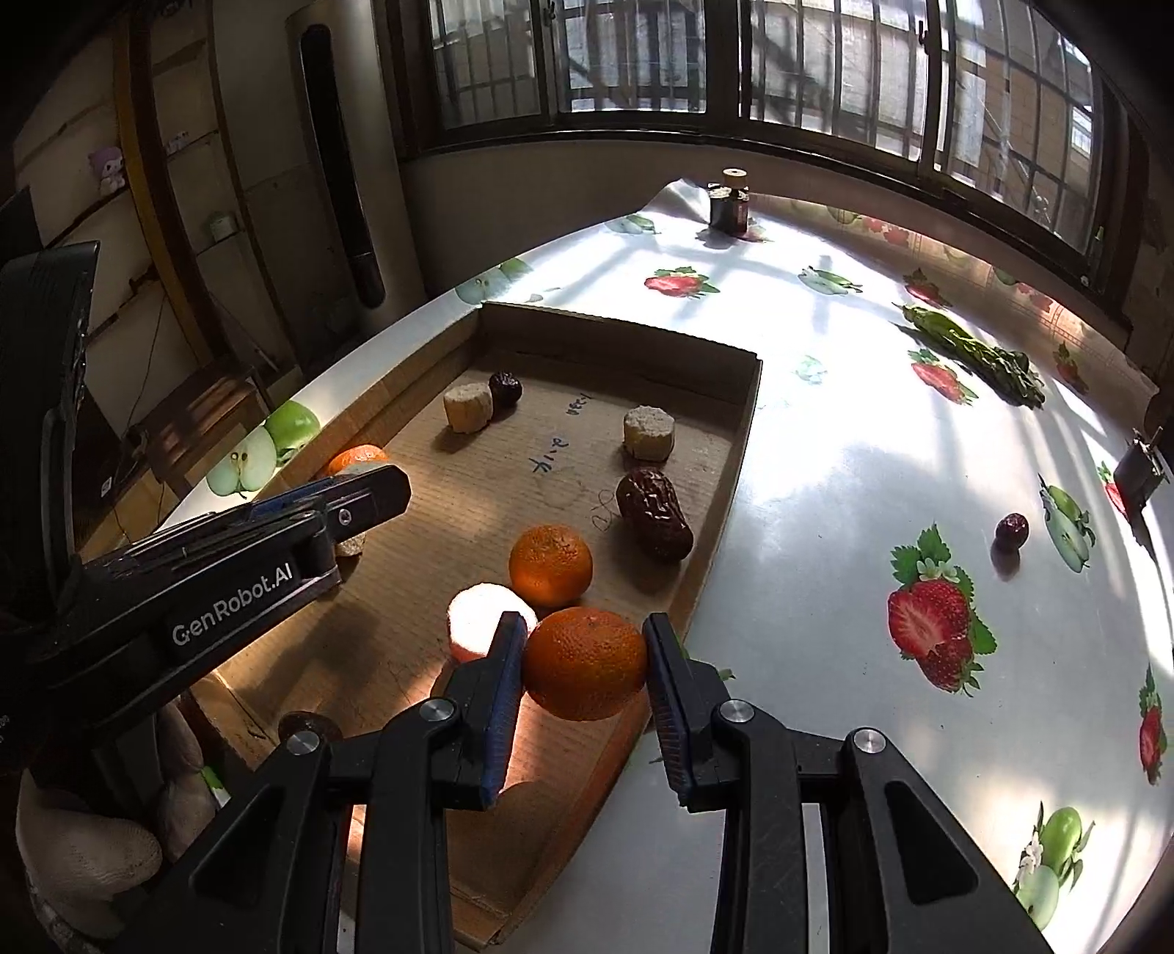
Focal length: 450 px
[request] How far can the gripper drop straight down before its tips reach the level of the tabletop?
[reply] I'd estimate 4.5 cm.
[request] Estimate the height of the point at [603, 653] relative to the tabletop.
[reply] Its height is 6.7 cm.
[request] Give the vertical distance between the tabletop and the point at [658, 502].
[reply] It's 2.4 cm up.
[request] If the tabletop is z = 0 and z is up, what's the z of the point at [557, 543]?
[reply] It's 2.8 cm up.
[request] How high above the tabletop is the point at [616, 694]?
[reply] It's 6.1 cm up.
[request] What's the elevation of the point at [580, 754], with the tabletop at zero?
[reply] Its height is 0.0 cm.
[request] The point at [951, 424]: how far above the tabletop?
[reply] Its height is 0.0 cm.
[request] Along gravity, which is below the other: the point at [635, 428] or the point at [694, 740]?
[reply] It's the point at [635, 428].
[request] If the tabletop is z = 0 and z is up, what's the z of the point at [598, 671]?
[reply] It's 6.6 cm up.
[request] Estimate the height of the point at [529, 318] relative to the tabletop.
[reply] It's 2.6 cm up.
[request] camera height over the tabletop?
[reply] It's 16.8 cm up.
